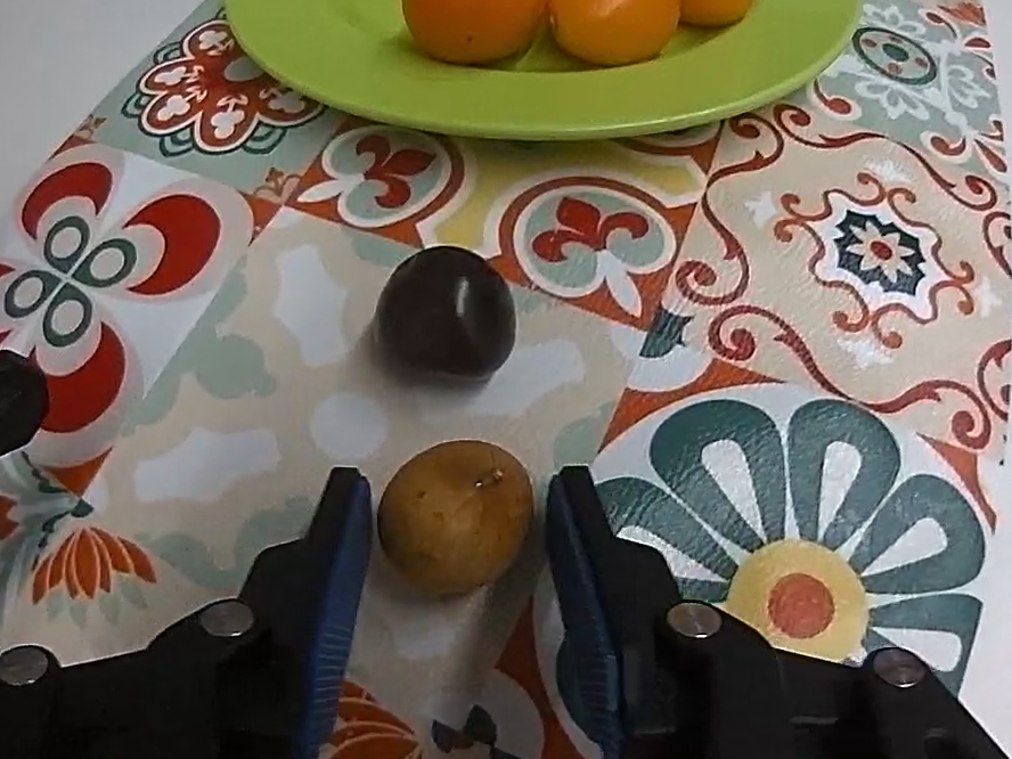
Prompt: How much is the width of the small tan-brown round fruit at (457, 507)? Report lengths in cm. No need to be exact. Answer in JSON.
Response: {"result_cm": 3}

Prompt: Tell me how wide the dark fruit at (445, 317) is. Report lengths in cm. No need to be exact. Answer in JSON.
Response: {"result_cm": 3}

Prompt: How far does the green plate at (324, 29) sit from the small tan-brown round fruit at (457, 507)? Report lengths in cm. No need to be exact. Answer in JSON.
Response: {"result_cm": 15}

Prompt: How far into the scene is the small tan-brown round fruit at (457, 507), counting from the camera? Report lengths in cm. No need to be exact. Answer in JSON.
Response: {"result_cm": 11}

Prompt: how far away is the green plate at (324, 29) from the camera in this shot
Report lengths in cm. No need to be exact. Answer in JSON.
Response: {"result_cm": 20}

